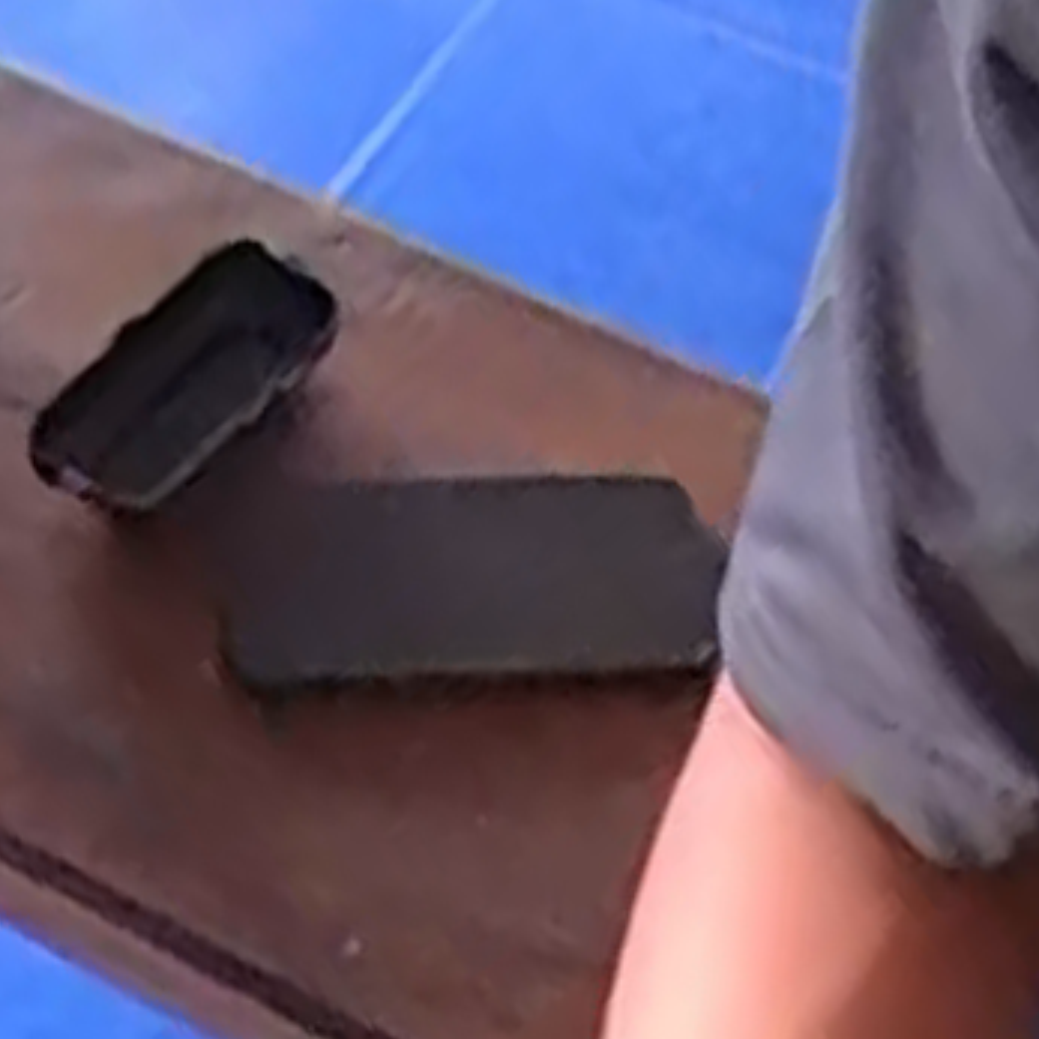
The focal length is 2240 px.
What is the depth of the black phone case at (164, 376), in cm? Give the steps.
Edges: (63, 491), (300, 268)
Actual size ≈ 10.3 cm
Apparent size = √((300 − 63)² + (491 − 268)²) = 325 px
Depth = focal length × actual size / apparent size = 2240 × 10.3 / 325 = 71.0 cm
